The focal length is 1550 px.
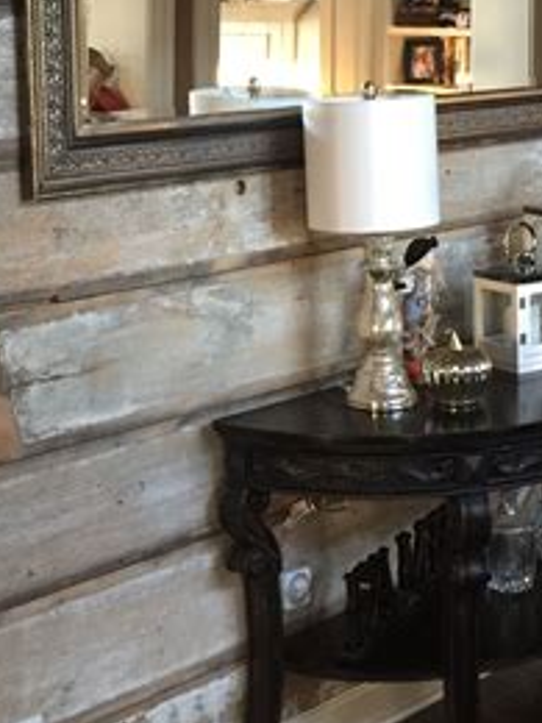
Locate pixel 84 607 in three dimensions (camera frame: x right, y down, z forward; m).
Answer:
(-0.31, 0.41, 2.69)

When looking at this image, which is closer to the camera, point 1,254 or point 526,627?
point 1,254

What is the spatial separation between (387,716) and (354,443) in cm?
86

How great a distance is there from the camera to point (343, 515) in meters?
3.13

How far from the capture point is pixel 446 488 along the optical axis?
271 centimetres

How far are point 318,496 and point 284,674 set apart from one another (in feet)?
1.24

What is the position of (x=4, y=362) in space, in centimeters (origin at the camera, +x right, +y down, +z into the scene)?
(-43, 0, 251)

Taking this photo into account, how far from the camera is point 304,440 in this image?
8.84ft

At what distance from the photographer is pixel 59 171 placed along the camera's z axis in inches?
98.8

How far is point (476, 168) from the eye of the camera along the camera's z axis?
329 centimetres

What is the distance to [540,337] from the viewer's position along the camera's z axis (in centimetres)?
308

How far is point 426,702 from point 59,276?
135 cm

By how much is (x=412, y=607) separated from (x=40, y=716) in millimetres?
780

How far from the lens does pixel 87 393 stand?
2.63 m

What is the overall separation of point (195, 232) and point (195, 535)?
54 centimetres

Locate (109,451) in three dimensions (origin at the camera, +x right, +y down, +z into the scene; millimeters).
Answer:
(-275, 151, 2683)

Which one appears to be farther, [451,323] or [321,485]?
[451,323]

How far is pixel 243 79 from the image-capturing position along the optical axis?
277 centimetres

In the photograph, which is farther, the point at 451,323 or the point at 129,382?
the point at 451,323

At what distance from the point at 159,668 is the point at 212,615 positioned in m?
0.14

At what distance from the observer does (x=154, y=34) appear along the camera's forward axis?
2.61m
